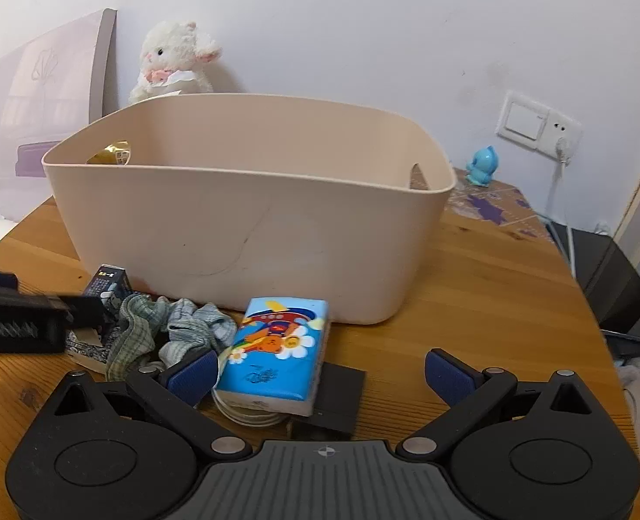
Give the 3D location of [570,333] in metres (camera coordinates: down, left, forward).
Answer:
(0.073, -0.260, 0.256)

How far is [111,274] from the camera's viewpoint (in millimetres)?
188

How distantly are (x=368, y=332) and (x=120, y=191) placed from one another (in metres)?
0.197

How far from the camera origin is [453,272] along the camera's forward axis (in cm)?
30.8

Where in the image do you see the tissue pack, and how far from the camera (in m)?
(278, 354), 0.156 m

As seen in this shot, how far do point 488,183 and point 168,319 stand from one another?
20.98 inches

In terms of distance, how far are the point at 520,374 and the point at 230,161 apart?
366mm

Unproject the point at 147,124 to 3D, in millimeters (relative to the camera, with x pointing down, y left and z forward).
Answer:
(-157, 197, 309)

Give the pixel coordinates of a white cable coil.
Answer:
(246, 412)

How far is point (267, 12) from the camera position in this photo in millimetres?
445

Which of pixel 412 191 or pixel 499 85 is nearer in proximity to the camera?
pixel 412 191

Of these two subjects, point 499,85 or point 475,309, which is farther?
point 499,85

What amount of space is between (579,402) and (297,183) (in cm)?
14.4

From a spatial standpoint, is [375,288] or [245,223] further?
[375,288]

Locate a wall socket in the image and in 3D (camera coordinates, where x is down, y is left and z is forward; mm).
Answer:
(541, 121), at (-264, -409, 460)

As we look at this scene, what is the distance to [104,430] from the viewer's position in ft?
0.169

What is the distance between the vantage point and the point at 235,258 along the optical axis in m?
0.188

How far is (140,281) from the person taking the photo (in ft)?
0.714

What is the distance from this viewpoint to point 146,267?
0.204 metres

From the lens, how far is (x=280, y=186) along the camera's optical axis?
0.153 metres
